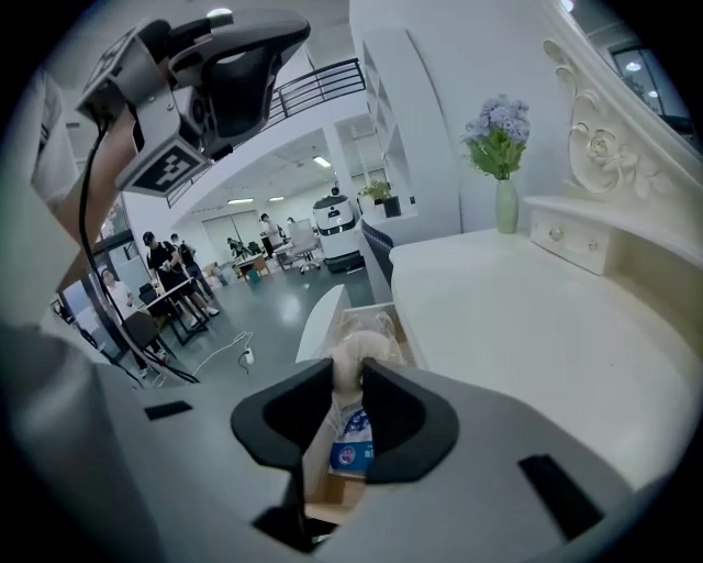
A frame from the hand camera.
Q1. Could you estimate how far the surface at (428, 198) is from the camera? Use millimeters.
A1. 779

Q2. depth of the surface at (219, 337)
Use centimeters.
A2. 168.0

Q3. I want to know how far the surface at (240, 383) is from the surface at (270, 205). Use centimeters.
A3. 438.6

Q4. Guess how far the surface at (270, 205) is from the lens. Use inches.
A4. 160.7

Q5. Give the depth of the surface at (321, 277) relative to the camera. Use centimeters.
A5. 264.4

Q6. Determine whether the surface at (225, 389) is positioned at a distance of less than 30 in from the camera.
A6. no

